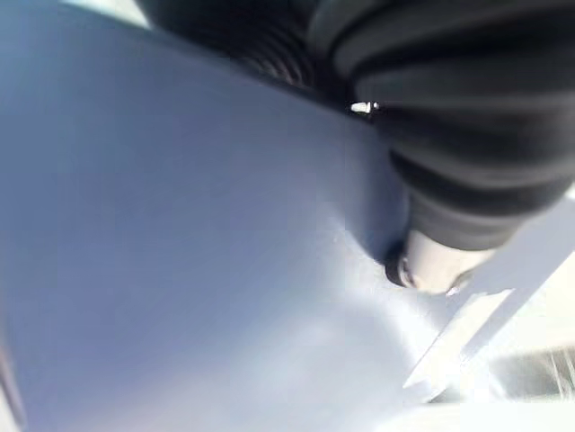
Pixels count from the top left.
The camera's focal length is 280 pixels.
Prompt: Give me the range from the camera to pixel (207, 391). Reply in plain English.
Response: Pixel (207, 391) sits 3.7 inches from the camera.

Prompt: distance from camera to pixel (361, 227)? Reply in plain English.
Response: Along the camera's viewing axis, pixel (361, 227) is 3.2 inches out.

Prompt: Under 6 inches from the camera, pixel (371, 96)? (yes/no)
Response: yes

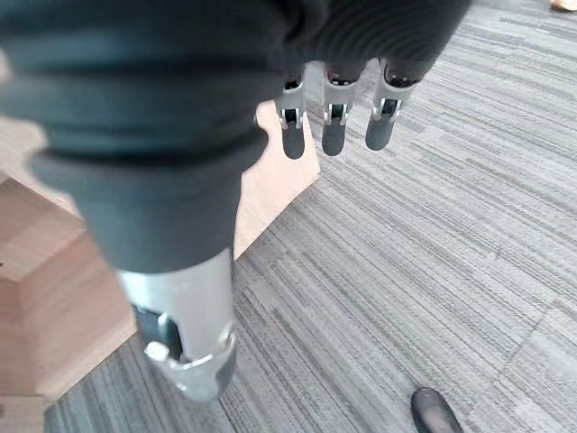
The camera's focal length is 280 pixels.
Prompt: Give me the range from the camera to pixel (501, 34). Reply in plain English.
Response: Pixel (501, 34) sits 37.1 inches from the camera.

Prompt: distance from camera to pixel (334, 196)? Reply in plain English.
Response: Along the camera's viewing axis, pixel (334, 196) is 29.1 inches out.

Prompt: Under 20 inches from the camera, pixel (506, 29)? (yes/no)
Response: no

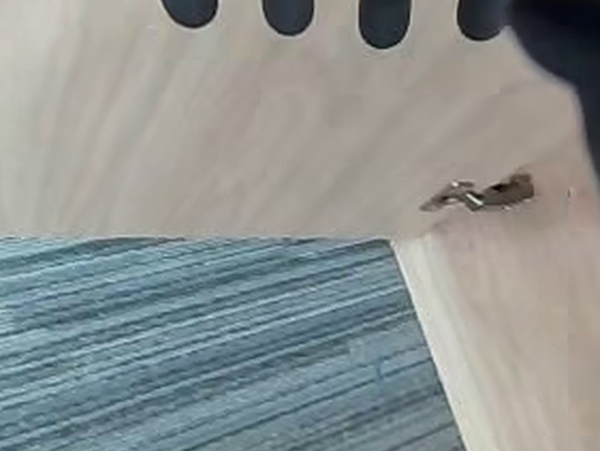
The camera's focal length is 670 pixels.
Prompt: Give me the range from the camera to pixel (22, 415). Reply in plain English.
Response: Pixel (22, 415) sits 20.3 inches from the camera.

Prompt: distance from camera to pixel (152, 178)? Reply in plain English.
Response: Along the camera's viewing axis, pixel (152, 178) is 18.8 inches out.

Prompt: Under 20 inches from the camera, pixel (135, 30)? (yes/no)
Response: yes

